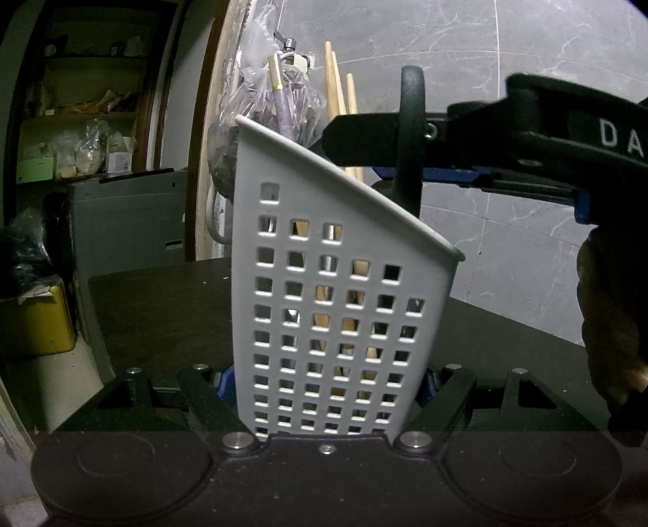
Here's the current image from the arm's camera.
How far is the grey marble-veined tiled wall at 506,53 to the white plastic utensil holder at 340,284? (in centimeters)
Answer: 53.2
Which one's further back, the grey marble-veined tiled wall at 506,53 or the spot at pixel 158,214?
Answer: spot at pixel 158,214
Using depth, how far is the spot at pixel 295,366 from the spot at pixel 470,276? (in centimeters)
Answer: 43.9
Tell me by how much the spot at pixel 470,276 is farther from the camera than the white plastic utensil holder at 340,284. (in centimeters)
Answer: 37.0
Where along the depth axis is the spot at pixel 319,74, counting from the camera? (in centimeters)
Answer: 59.6
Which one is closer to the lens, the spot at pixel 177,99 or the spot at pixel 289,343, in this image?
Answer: spot at pixel 289,343
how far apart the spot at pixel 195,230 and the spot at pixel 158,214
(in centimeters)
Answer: 32.6
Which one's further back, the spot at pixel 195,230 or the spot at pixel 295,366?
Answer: spot at pixel 195,230
